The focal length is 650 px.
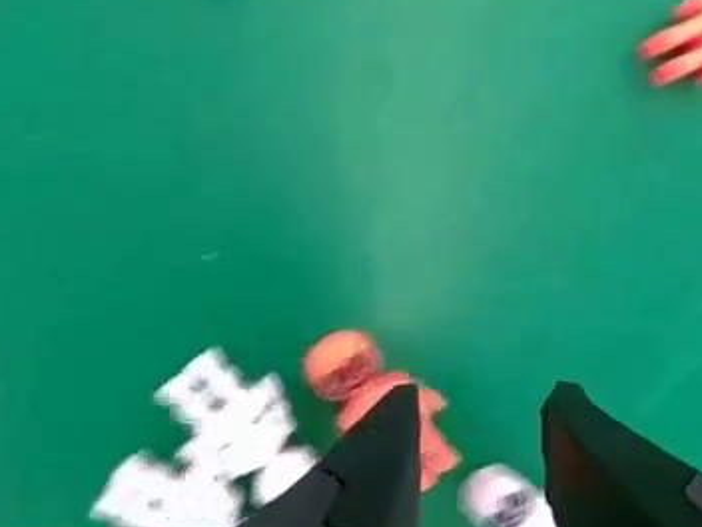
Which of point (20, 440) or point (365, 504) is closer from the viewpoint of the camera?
point (365, 504)

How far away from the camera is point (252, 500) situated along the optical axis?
135 millimetres

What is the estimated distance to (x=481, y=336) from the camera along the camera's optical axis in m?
0.14

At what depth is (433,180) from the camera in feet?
0.47

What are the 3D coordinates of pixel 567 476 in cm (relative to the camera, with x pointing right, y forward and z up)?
(3.0, 8.6, -3.0)

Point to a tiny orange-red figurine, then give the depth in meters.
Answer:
(355,376), 0.137 meters

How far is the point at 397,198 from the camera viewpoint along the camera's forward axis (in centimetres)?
14.1

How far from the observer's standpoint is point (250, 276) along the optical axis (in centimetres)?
13.7

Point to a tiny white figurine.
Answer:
(511, 518)

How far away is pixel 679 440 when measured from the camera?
0.15m

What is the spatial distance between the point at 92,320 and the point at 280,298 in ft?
0.12

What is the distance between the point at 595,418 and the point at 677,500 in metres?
0.03

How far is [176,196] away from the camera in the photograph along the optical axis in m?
0.14

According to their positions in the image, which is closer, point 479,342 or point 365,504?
point 365,504

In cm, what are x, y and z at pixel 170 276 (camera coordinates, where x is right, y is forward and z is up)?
(-3.6, 13.5, -0.3)

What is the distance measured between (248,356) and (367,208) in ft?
0.13

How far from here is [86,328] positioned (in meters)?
0.13

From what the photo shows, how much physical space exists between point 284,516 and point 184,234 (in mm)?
83

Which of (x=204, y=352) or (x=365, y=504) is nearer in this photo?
(x=365, y=504)
